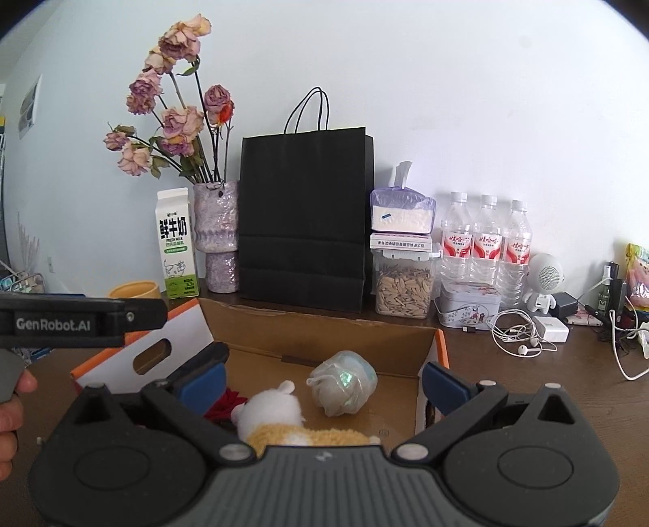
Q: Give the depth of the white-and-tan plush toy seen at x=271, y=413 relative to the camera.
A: ~22 centimeters
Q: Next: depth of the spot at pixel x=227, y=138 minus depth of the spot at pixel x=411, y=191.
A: ~12 centimeters
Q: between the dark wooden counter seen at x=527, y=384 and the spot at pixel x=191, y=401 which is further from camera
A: the dark wooden counter seen at x=527, y=384
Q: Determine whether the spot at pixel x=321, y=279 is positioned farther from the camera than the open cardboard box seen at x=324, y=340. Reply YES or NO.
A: YES
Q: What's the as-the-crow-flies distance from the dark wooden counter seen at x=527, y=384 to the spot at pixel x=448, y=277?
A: ~27 centimeters
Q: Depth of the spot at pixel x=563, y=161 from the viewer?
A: ~44 centimeters
